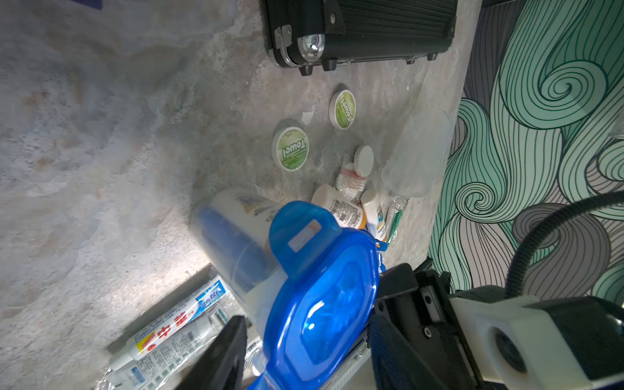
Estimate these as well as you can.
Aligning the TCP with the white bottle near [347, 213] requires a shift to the right.
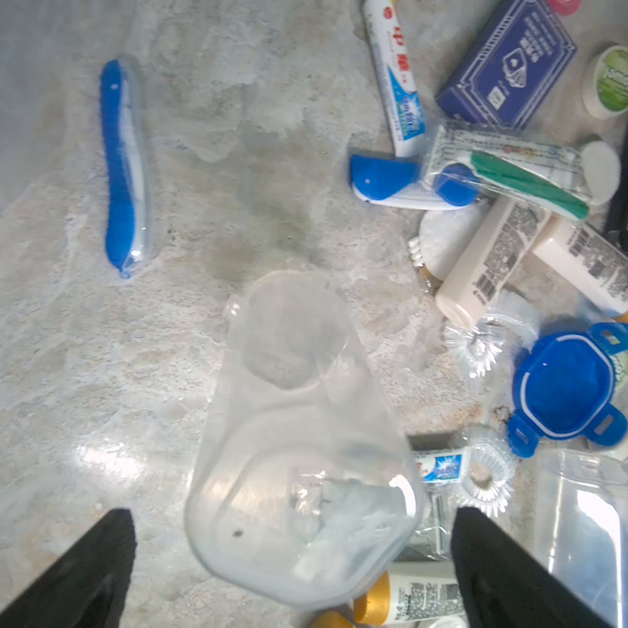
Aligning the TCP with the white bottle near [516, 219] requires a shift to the right.
